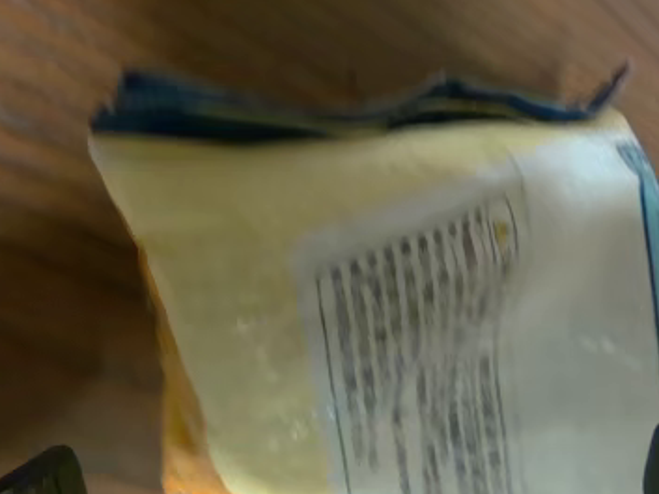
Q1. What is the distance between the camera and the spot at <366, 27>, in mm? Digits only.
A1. 149

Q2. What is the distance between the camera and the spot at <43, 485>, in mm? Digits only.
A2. 85

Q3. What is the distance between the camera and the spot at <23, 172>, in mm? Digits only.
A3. 113

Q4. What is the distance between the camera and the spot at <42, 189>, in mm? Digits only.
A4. 115

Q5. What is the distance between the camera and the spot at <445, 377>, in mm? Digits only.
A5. 106

